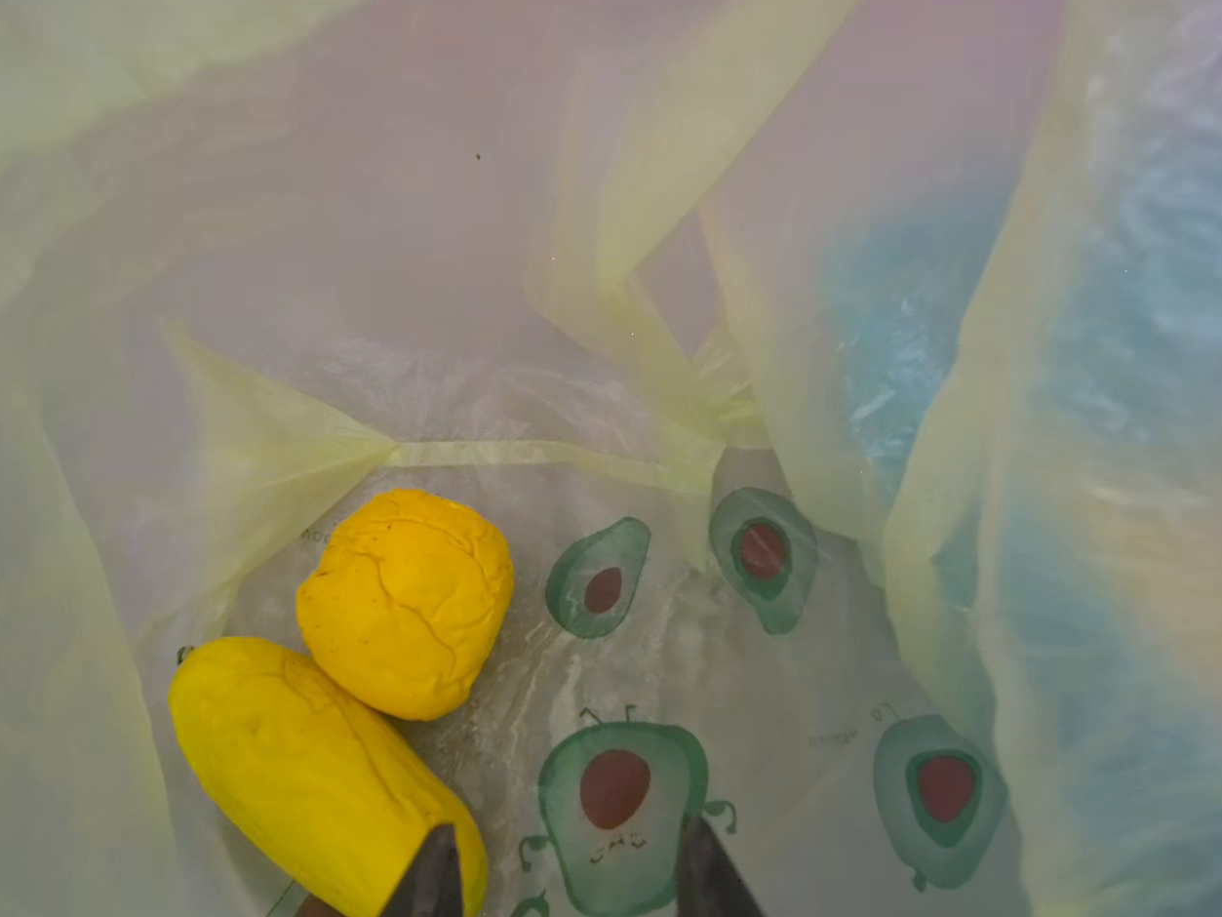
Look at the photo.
**To slide the round yellow-orange fruit at <409, 601> away from the centre of the photo, which side of it should I push, left or right?**
right

**Would someone who claims the round yellow-orange fruit at <409, 601> lies right of the image centre be mistaken?**
yes

**In pixel coordinates with the origin at the top-left and y increasing downward, which has the smaller y value: the long yellow fruit at <311, 772> or the round yellow-orange fruit at <409, 601>?**
the round yellow-orange fruit

